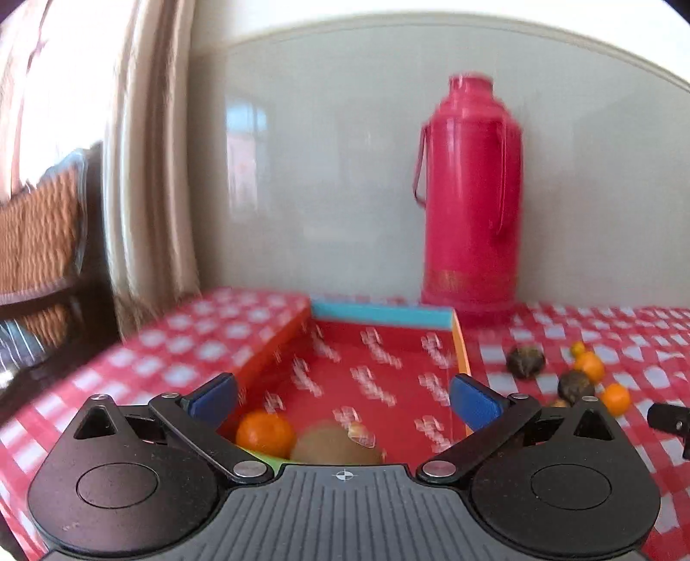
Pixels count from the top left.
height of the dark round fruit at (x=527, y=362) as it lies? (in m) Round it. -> 0.02
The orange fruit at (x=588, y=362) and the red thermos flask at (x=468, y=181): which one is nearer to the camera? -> orange fruit
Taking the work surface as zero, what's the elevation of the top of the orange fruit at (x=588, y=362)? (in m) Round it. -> 0.03
